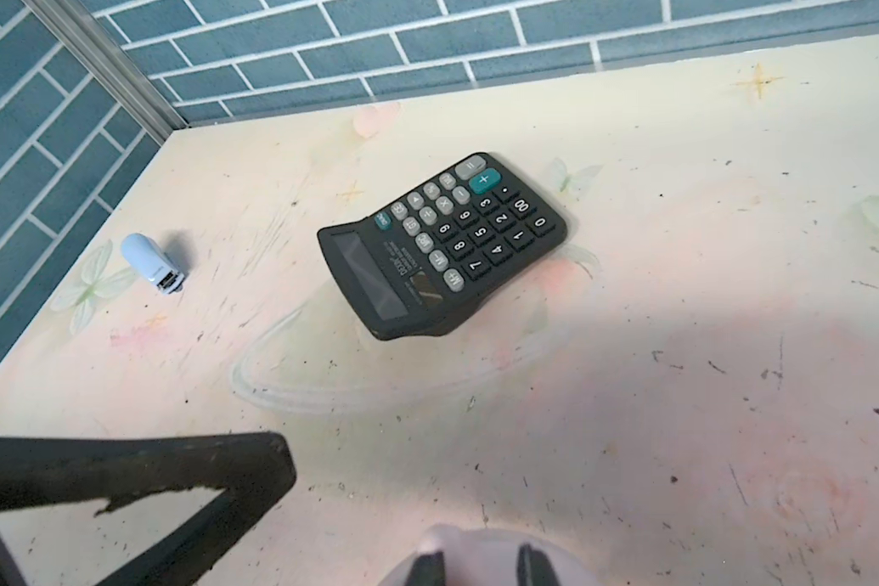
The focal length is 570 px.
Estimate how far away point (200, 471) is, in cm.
13.5
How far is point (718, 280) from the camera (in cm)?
32.6
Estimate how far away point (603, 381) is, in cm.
31.5
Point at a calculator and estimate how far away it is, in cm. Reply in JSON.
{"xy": [418, 262], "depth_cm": 37.9}
